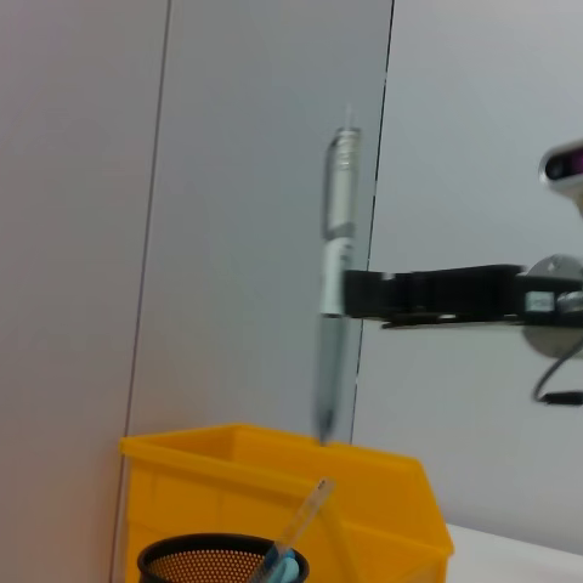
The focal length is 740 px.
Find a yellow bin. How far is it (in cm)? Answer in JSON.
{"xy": [232, 479], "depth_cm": 50.7}
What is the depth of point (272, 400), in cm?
77.5
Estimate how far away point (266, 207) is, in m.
0.74
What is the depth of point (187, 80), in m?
0.62
